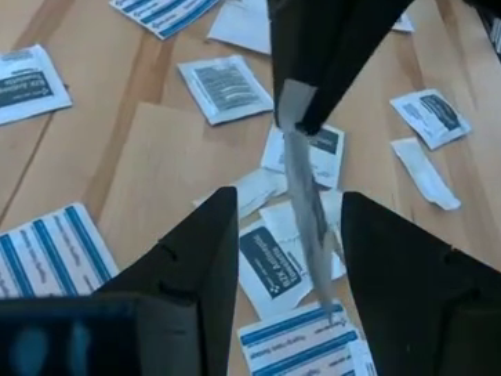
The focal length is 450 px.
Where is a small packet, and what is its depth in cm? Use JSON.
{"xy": [424, 108], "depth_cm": 35.3}
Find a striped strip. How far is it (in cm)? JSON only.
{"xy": [40, 231], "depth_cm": 21.6}
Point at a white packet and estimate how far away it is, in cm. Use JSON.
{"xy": [10, 80], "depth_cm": 26.6}
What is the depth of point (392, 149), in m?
0.316
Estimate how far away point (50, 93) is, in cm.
26.9
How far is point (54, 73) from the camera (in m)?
0.279
